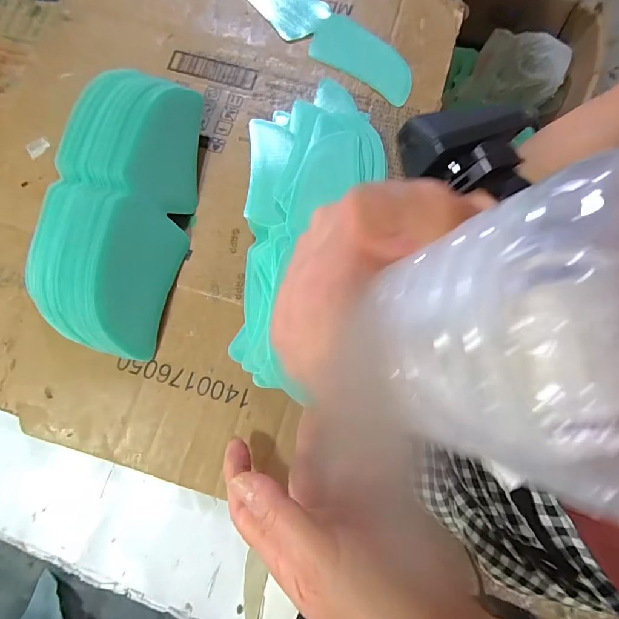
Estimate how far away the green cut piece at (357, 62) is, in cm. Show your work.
Edge pixels: (315, 28), (412, 85)
True size ≈ 11.3 cm
Apparent size = sqrt((412 - 315)^2 + (85 - 28)^2) = 113 px
Focal length ≈ 370 px
Distance = focal length * true size / apparent size = 370 * 11.3 / 113 = 37.0 cm
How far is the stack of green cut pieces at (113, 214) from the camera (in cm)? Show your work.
Edge pixels: (157, 77), (80, 345)
True size ≈ 22.6 cm
Apparent size = sqrt((157 - 80)^2 + (345 - 77)^2) = 279 px
Distance = focal length * true size / apparent size = 370 * 22.6 / 279 = 30.0 cm
